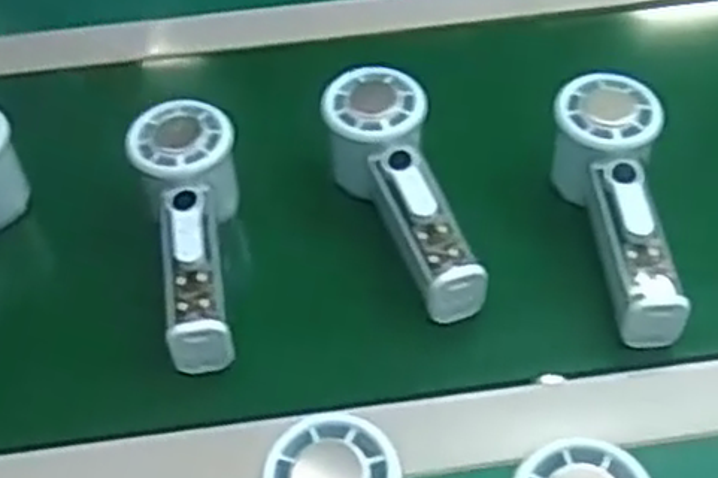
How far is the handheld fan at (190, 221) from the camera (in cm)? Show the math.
Edges: (177, 98), (195, 374)
Actual size ≈ 15.2 cm
Apparent size = sqrt((195 - 177)^2 + (374 - 98)^2) = 277 px
Focal length ≈ 1020 px
Distance = focal length * actual size / apparent size = 1020 * 15.2 / 277 = 56.0 cm
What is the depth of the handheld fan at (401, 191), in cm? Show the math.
Edges: (357, 66), (446, 325)
Actual size ≈ 15.2 cm
Apparent size = sqrt((446 - 357)^2 + (325 - 66)^2) = 274 px
Distance = focal length * actual size / apparent size = 1020 * 15.2 / 274 = 56.6 cm
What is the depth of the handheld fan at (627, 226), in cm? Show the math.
Edges: (597, 72), (635, 348)
Actual size ≈ 15.3 cm
Apparent size = sqrt((635 - 597)^2 + (348 - 72)^2) = 279 px
Distance = focal length * actual size / apparent size = 1020 * 15.3 / 279 = 55.9 cm
